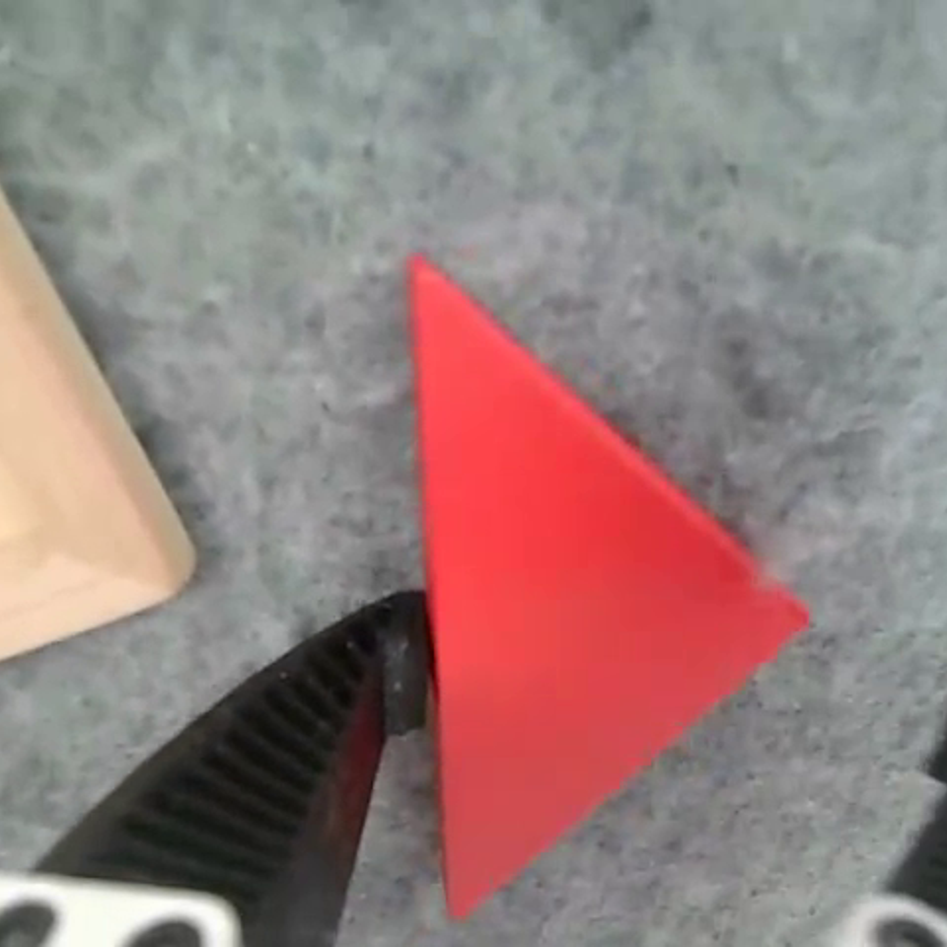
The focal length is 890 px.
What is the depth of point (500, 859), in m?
0.126
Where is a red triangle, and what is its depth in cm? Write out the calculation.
Pixel: (600, 612)
Edges: (429, 587), (756, 568)
Size in pixels = √((756 − 429)² + (587 − 568)²) = 328 px
Physical size ≈ 4.1 cm
Depth = focal length × physical size / size in pixels = 890 × 4.1 / 328 = 11.1 cm
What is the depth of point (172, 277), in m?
0.093
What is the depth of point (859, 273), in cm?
10.3
